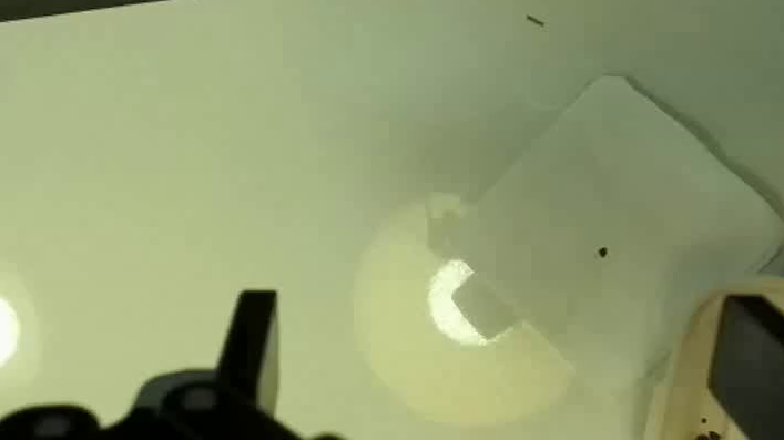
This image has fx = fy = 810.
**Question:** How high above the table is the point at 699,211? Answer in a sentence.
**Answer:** Measured up from the table, the point at 699,211 is at 0.0 centimetres.

